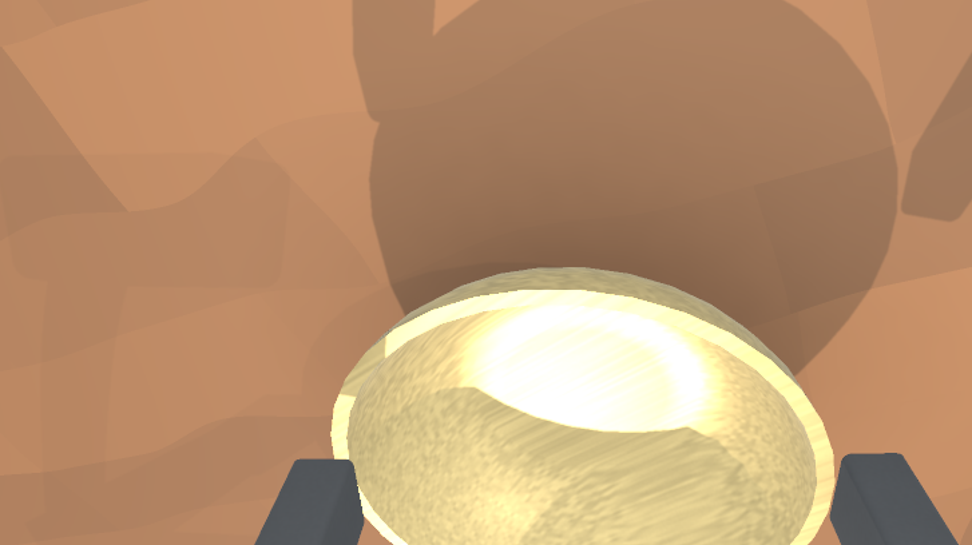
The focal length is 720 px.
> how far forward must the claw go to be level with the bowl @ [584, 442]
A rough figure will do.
36 millimetres
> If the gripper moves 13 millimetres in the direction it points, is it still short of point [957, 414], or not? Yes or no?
Yes
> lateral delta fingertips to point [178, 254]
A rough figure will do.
87 millimetres to the left
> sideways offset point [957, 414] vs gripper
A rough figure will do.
78 millimetres to the right
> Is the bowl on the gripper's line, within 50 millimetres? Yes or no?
Yes
